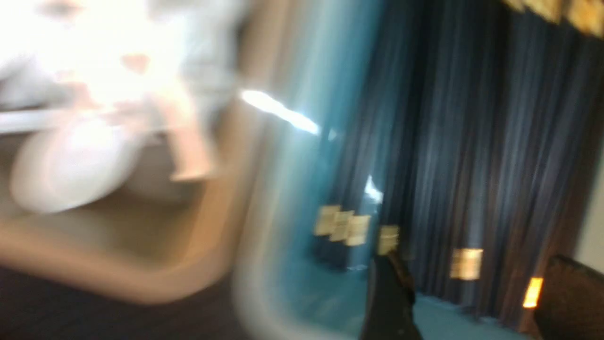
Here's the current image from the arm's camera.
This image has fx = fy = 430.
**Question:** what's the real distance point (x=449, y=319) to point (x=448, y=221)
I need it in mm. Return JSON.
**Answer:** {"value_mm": 63}

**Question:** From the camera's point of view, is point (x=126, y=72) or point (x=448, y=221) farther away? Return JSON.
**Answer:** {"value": "point (x=448, y=221)"}

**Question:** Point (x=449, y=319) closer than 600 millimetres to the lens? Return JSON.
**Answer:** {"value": true}

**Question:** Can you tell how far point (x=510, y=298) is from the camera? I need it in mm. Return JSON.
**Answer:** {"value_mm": 274}

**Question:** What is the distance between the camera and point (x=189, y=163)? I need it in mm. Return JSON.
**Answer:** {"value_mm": 237}

